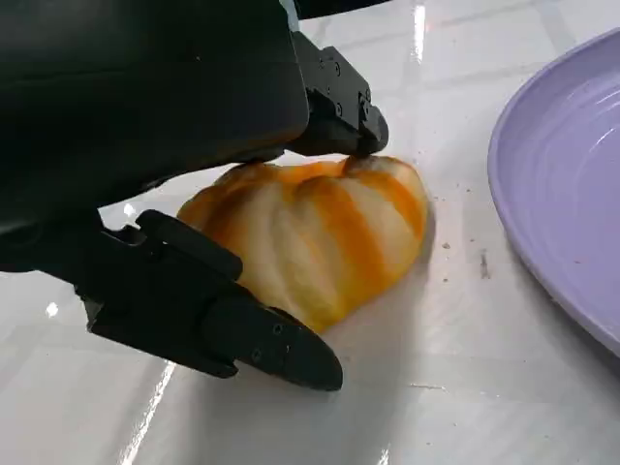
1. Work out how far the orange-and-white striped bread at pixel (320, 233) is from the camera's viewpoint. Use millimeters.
132 millimeters
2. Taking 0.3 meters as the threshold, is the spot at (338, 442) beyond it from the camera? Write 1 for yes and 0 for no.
0
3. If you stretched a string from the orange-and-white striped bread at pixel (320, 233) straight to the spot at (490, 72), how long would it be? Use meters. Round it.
0.18 meters
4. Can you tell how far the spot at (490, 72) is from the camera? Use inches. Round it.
9 inches
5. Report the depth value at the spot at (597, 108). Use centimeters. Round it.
17 centimeters
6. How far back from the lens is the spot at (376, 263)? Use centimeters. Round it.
14 centimeters
